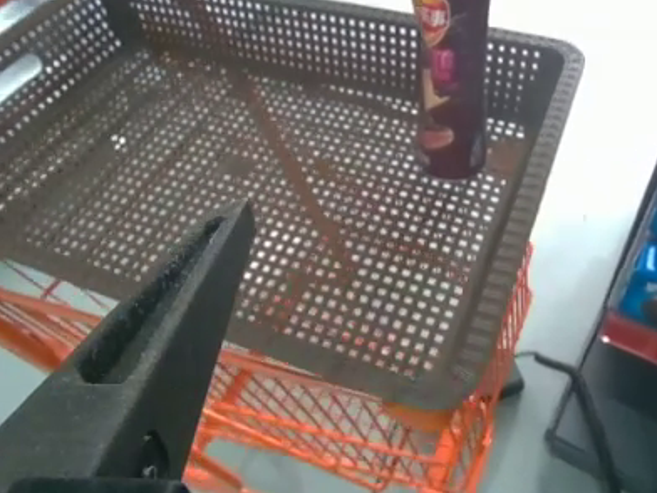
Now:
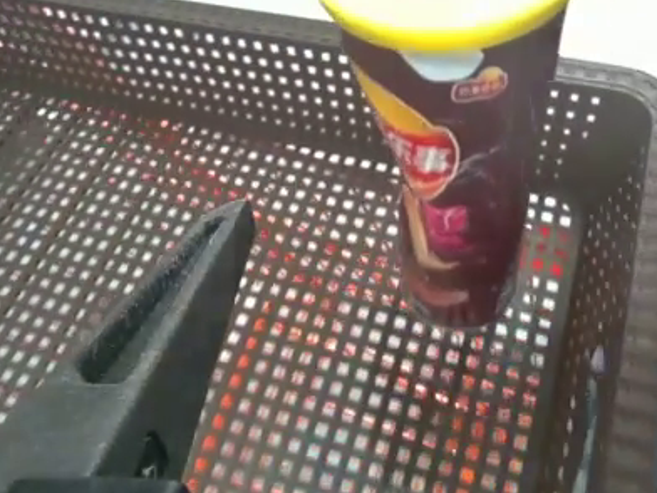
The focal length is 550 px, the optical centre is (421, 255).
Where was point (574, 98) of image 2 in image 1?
[524, 52]
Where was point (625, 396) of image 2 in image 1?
[531, 167]
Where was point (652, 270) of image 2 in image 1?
[554, 119]
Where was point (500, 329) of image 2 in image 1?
[472, 186]
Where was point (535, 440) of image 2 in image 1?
[489, 237]
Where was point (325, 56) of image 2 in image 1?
[378, 25]
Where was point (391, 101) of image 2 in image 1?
out of view
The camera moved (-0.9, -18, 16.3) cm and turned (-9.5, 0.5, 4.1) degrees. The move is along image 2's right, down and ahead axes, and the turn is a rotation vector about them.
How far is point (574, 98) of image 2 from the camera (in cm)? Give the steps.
Same point in image 1: (524, 52)
Lens distortion: small
With the camera's turn undone = (524, 52) rotated by (9.5, -0.5, -4.1) degrees = (508, -66)
Disparity in y = -66 - 98 = -164 px
Pixels from centre = -66 - 255 = -321 px
Depth = (focal length * move down - pixels from centre * move ahead) / disparity = (550 * (-18) - (-321) * 16.3) / (-164) = (-9900 - (-5232.3)) / (-164) = -4667.7 / (-164) = 28.5 cm
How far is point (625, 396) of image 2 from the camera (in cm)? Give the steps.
Same point in image 1: (531, 167)
Lens distortion: small
With the camera's turn undone = (531, 167) rotated by (9.5, -0.5, -4.1) degrees = (520, 62)
Disparity in y = 62 - 396 = -334 px
Pixels from centre = 62 - 255 = -193 px
Depth = (focal length * move down - pixels from centre * move ahead) / disparity = (550 * (-18) - (-193) * 16.3) / (-334) = (-9900 - (-3145.9)) / (-334) = -6754.1 / (-334) = 20.2 cm
